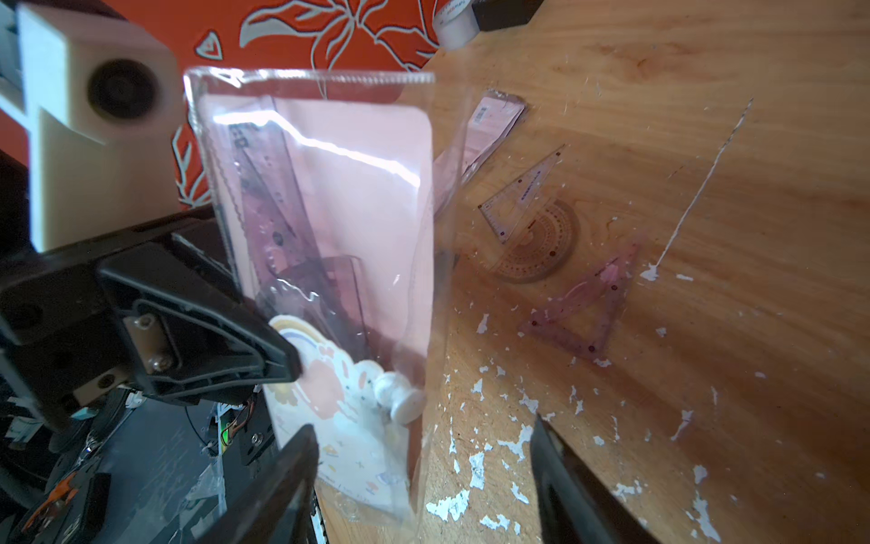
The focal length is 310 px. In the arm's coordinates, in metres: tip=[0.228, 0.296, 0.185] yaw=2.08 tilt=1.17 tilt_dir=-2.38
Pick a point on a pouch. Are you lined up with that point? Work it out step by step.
Pouch: at (368, 189)
Going straight down, the gripper lands at: (549, 479)
Gap right in the image ≈ 0.010 m (measured in the arm's xy plane; from this camera angle, the point appears left of the landing spot)
Gap up in the image ≈ 0.049 m
Image right, in the arm's axes = (cos(yaw), sin(yaw)) = (cos(2.08), sin(2.08)) = (-0.487, 0.873)
Image up, in the arm's axes = (-sin(yaw), cos(yaw)) = (-0.873, -0.487)
Move = gap right × image right + gap up × image up = 0.010 × (-0.487, 0.873) + 0.049 × (-0.873, -0.487) = (-0.048, -0.015) m
Target = tip + move = (0.228, 0.296) + (-0.048, -0.015) = (0.180, 0.281) m
Distance to move = √((-0.048)² + (-0.015)²) = 0.050 m
Lined up (within 0.02 m)? 0.050 ≥ 0.02, so no
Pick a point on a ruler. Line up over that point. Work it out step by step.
Ruler: at (268, 198)
Going straight down, the gripper lands at: (549, 479)
Gap right in the image ≈ -0.023 m
Gap up in the image ≈ 0.056 m
Image right, in the arm's axes = (cos(yaw), sin(yaw)) = (cos(2.08), sin(2.08)) = (-0.487, 0.873)
Image up, in the arm's axes = (-sin(yaw), cos(yaw)) = (-0.873, -0.487)
Move = gap right × image right + gap up × image up = -0.023 × (-0.487, 0.873) + 0.056 × (-0.873, -0.487) = (-0.038, -0.047) m
Target = tip + move = (0.228, 0.296) + (-0.038, -0.047) = (0.190, 0.249) m
Distance to move = √((-0.038)² + (-0.047)²) = 0.060 m
Lined up already (within 0.02 m)? 0.060 ≥ 0.02, so no
